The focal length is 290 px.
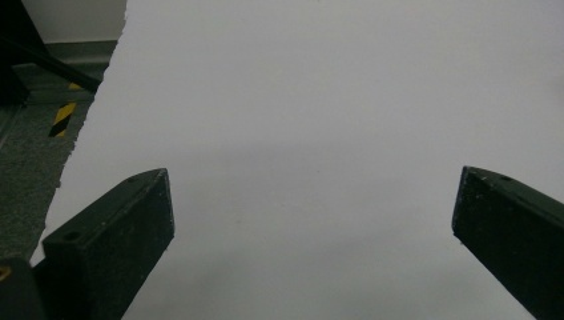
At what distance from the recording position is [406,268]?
15.0 cm

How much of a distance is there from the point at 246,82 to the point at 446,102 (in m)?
0.163

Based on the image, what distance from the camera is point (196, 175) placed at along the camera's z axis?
0.180m

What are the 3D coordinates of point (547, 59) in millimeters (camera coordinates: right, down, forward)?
(252, -96, 273)

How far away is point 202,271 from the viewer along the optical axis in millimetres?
146

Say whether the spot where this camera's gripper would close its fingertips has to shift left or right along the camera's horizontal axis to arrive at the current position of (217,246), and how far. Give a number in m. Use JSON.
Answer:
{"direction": "left", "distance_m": 0.044}

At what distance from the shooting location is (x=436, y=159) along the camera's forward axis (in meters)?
0.194

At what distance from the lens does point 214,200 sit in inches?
6.71

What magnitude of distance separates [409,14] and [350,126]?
8.34 inches

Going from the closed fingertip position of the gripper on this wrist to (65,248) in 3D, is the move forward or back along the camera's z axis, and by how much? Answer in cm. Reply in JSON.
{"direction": "back", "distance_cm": 5.7}

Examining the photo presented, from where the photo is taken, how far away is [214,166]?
18.5 cm

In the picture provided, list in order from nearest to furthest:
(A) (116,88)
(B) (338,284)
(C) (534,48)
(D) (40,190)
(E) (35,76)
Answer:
(B) (338,284)
(A) (116,88)
(C) (534,48)
(D) (40,190)
(E) (35,76)

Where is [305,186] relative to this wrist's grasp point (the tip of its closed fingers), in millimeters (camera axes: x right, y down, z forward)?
(5, 8, 65)

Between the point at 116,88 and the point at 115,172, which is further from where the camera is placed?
the point at 116,88

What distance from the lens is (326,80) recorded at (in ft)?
0.801

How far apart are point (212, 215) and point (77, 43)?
4.947 ft

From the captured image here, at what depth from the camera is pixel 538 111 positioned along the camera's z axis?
0.743ft

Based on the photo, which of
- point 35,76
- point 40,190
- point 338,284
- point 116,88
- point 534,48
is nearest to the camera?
point 338,284

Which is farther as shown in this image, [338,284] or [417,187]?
[417,187]

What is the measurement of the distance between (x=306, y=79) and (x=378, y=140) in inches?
3.26

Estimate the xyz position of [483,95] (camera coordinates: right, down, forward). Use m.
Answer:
(0.167, -0.054, 0.237)

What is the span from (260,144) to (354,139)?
66mm

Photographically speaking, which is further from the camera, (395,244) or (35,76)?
(35,76)

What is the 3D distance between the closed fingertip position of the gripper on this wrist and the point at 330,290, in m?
0.065

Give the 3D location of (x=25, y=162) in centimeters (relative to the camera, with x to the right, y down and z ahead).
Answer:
(-88.3, 0.6, 98.6)

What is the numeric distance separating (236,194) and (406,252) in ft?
0.331

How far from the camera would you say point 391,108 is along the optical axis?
0.737 feet
